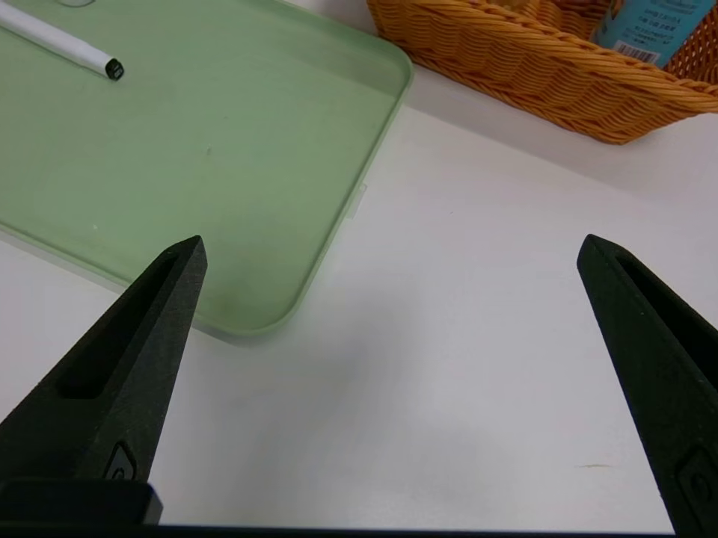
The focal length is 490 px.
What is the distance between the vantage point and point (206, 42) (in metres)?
0.381

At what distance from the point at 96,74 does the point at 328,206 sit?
0.206m

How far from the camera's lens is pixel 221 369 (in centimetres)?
28.2

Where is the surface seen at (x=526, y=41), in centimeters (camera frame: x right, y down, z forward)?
(10.5, -14.4, 30.7)

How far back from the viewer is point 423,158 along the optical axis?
0.362m

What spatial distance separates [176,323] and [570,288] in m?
0.294

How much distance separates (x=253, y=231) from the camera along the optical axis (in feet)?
1.048

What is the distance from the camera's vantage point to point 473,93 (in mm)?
395

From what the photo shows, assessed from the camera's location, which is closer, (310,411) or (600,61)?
(310,411)

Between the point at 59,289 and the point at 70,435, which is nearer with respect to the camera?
the point at 70,435

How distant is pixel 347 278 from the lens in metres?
0.315

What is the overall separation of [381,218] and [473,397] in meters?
0.132

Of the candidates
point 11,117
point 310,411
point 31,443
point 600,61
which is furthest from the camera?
point 11,117

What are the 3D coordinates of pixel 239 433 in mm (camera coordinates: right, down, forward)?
(-67, 92, 269)

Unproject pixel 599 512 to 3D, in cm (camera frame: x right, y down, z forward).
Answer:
(13.5, 13.7, 27.3)

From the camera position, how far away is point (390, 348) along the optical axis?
0.299 metres

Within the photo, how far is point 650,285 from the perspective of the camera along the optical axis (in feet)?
0.324

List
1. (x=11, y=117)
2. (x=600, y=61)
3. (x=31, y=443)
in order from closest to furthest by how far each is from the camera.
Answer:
(x=31, y=443) → (x=600, y=61) → (x=11, y=117)

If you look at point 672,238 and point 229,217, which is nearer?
point 229,217

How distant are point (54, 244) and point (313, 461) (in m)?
0.209

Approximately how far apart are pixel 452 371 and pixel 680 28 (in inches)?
10.94

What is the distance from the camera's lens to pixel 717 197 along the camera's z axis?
380 mm

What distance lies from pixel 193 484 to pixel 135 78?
11.43 inches
